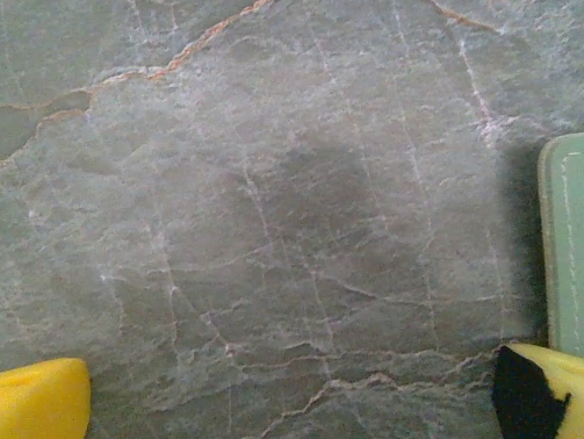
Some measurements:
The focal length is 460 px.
Prompt: the camera and pixel (81, 317) more than 3in apart?
A) No
B) Yes
Response: B

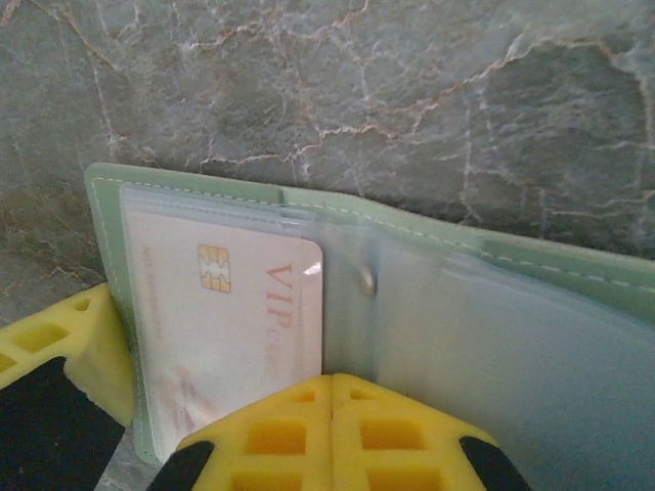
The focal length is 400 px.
Prompt: the camera and pixel (467, 383) more than 6in apart?
A) Yes
B) No
Response: B

